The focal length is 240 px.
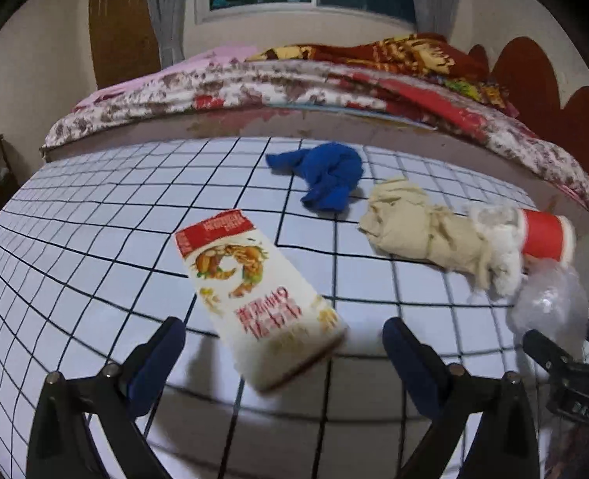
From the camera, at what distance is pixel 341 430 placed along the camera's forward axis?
0.092m

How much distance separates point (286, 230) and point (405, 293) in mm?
105

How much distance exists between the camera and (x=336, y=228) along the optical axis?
0.649 ft

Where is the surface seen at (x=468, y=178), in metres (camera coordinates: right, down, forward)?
(0.267, -0.096, 0.285)

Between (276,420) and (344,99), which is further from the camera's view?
(344,99)

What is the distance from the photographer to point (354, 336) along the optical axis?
0.132m

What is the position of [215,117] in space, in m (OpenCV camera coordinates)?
(-0.135, -0.215, 0.362)

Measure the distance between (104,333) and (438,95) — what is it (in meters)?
0.624

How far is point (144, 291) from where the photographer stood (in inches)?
5.71

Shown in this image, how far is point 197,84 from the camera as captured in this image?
342 millimetres

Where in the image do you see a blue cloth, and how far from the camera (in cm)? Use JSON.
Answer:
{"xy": [323, 176], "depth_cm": 19.1}

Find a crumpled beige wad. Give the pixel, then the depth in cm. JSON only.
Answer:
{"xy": [409, 222], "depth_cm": 16.1}

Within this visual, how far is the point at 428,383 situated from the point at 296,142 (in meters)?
0.322

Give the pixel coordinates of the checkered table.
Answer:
[73, 238]

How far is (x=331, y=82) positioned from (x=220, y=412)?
435 millimetres

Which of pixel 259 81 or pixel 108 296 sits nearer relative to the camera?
pixel 108 296

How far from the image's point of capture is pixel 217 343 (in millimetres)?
126

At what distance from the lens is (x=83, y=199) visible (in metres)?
0.228

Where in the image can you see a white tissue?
(499, 250)

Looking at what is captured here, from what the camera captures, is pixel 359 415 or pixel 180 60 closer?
pixel 359 415

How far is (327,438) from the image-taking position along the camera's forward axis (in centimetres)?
8.9
